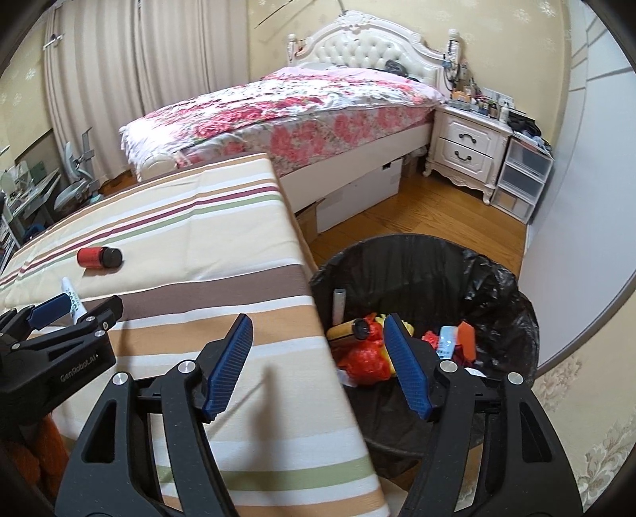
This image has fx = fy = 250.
I need to know which of the point at (270,302) and the point at (390,64) is farther from the camera.
Answer:
point at (390,64)
I need to know which of the point at (445,137) and the point at (142,409) is farther from the camera.
Answer:
point at (445,137)
I need to know which of the point at (334,223) and the point at (308,215) is farther from the camera.
Answer:
point at (334,223)
How far off is the point at (442,300) from whoever took this picture, in millimeters? Just the number.
Answer:
298
